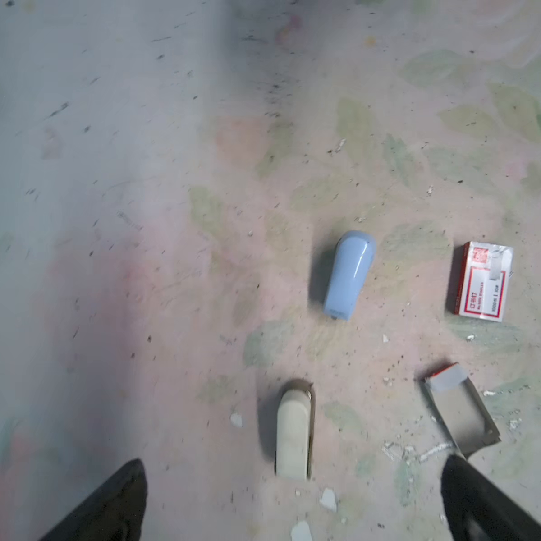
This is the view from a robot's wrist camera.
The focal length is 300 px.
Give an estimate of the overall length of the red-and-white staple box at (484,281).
5.1 centimetres

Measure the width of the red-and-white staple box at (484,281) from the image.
3.3 centimetres

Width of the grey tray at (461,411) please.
3.2 centimetres

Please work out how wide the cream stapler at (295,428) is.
2.7 centimetres

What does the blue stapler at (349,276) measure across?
2.4 centimetres

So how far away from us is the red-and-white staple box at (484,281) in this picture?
22.0 centimetres

